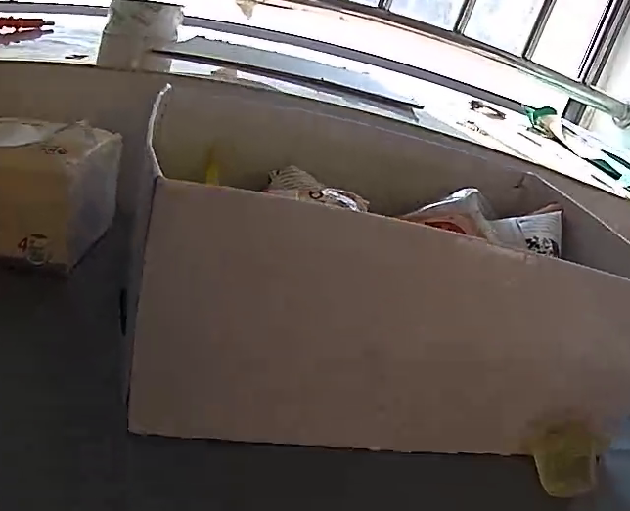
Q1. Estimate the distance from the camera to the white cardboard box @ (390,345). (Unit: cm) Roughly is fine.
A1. 26

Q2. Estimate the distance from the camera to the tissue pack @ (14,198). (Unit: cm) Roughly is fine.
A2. 34

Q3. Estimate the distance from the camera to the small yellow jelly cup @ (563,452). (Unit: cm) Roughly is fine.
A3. 29

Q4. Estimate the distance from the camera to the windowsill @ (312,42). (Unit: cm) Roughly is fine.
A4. 97

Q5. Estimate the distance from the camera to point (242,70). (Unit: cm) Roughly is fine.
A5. 57

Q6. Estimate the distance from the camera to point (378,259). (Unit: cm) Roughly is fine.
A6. 24

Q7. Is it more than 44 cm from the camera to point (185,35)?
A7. yep

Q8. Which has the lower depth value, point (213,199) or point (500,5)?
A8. point (213,199)

